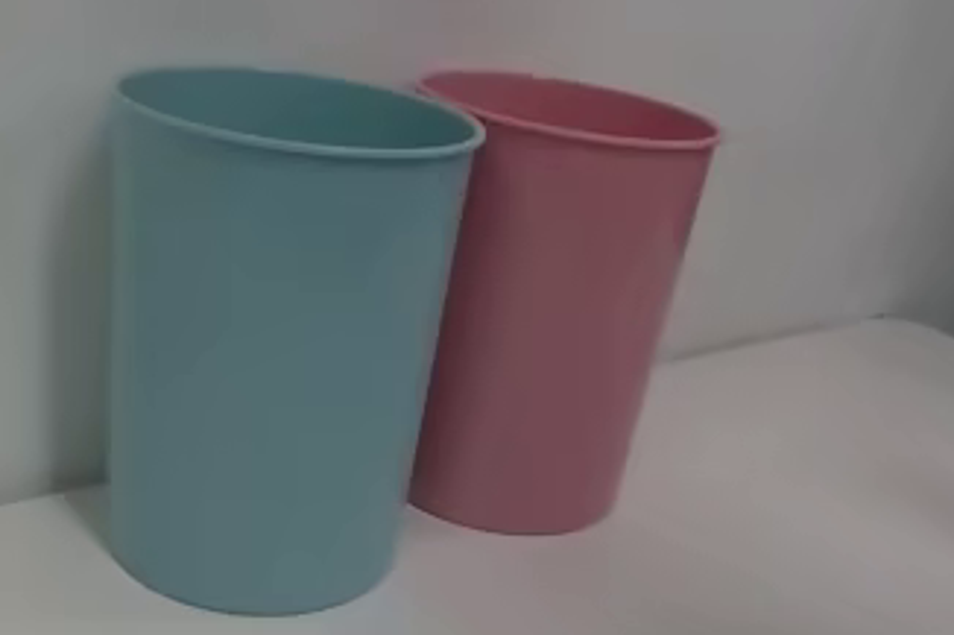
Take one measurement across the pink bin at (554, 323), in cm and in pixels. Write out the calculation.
Actual span: about 26.1 cm
Edges: (559, 535), (569, 84)
Span in pixels = sqrt((569 - 559)^2 + (535 - 84)^2) = 451 px
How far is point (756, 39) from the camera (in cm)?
80.8
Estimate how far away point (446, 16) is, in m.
0.64
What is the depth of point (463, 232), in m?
0.58
